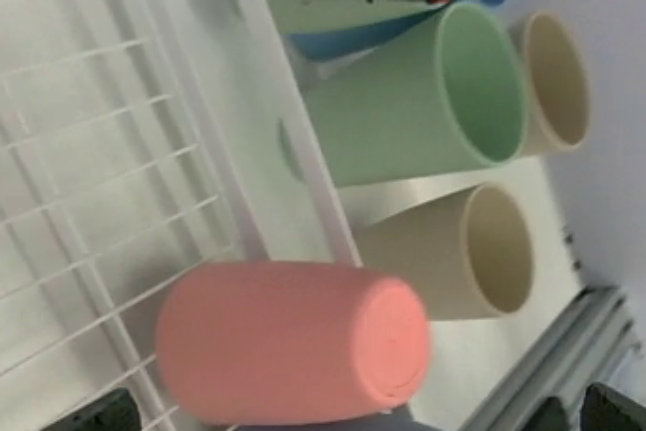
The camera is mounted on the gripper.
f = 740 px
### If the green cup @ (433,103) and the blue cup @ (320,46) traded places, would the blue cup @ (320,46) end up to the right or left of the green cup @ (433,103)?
right

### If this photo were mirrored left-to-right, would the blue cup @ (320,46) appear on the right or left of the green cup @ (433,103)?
right

